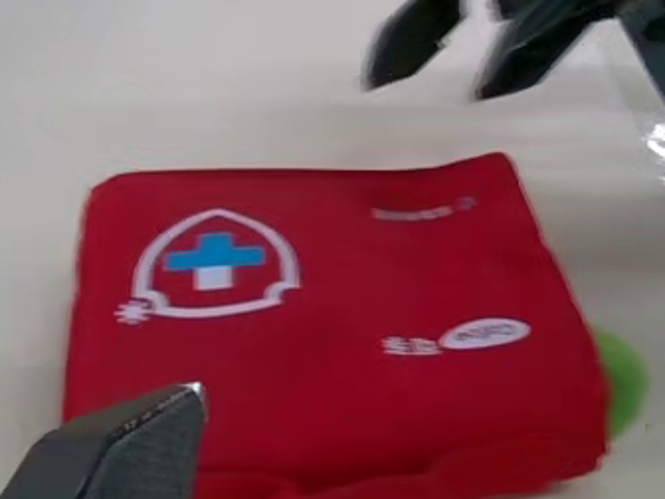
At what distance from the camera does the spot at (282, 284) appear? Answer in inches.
Around 11.1 inches.

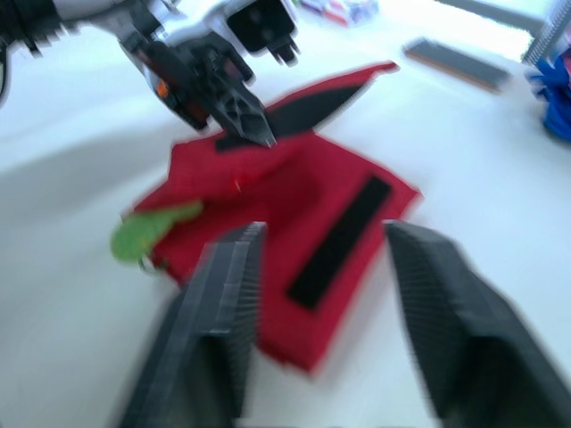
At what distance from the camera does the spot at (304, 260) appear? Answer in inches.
Around 8.7 inches.

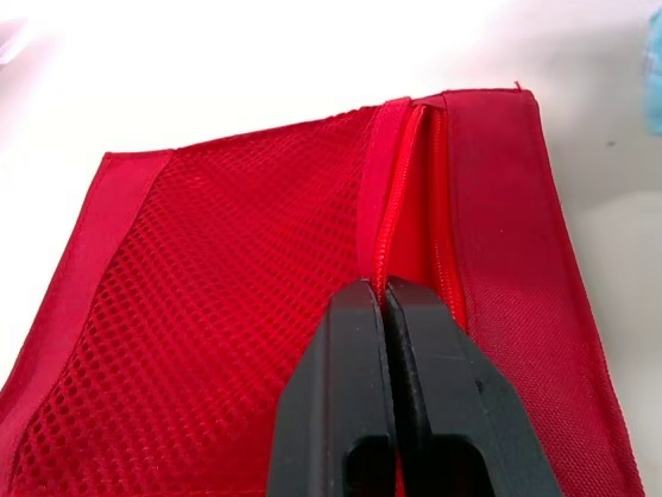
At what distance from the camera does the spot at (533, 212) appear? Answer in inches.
Around 5.2 inches.

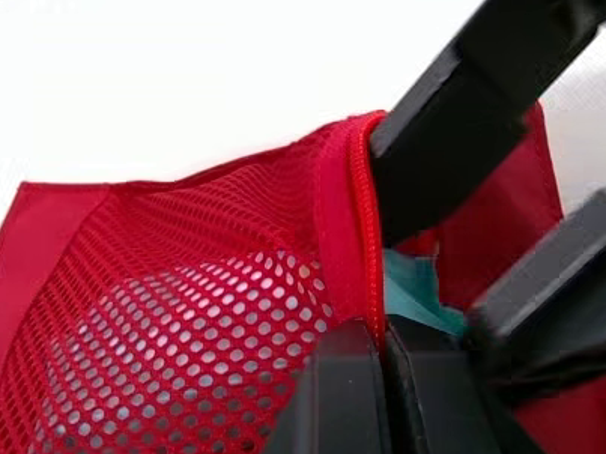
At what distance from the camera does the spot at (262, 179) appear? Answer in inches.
Around 7.1 inches.

